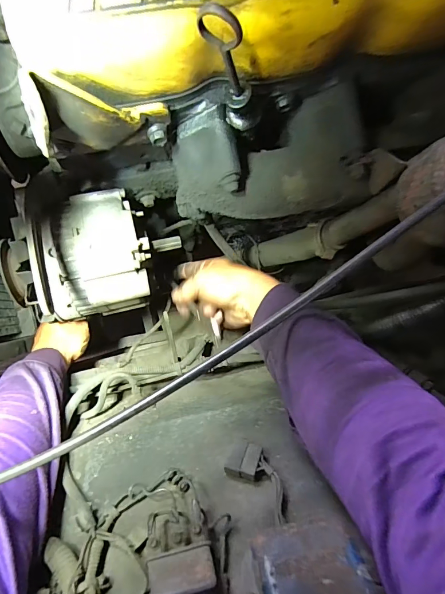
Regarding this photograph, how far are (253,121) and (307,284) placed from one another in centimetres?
39.0

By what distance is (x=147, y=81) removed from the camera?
0.934ft

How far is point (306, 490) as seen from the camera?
1.005 ft

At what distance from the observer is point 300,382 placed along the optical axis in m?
0.311

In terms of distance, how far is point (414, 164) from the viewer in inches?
11.99

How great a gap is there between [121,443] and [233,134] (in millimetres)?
315

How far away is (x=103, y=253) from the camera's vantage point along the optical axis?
36.3cm

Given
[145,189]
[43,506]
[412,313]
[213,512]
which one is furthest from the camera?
[145,189]

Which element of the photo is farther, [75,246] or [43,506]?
[75,246]

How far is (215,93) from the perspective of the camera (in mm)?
325

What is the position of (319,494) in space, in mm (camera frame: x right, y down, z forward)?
(83, 170, 302)

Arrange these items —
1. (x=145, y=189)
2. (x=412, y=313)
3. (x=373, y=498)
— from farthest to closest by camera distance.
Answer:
1. (x=145, y=189)
2. (x=412, y=313)
3. (x=373, y=498)

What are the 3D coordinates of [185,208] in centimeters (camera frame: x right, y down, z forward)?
(-4.1, -9.3, 39.2)

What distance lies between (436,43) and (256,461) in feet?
1.278

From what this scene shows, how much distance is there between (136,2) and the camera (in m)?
0.245

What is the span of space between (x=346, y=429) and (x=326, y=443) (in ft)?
0.071

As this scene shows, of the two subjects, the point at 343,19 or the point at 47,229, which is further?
the point at 47,229

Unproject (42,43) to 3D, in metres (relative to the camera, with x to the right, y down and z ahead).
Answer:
(-0.121, -0.166, 0.242)

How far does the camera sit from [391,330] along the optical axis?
0.364 m

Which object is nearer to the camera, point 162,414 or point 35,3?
point 35,3

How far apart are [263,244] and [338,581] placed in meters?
0.461

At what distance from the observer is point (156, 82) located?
0.941 feet

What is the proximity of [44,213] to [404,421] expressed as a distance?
0.363 meters
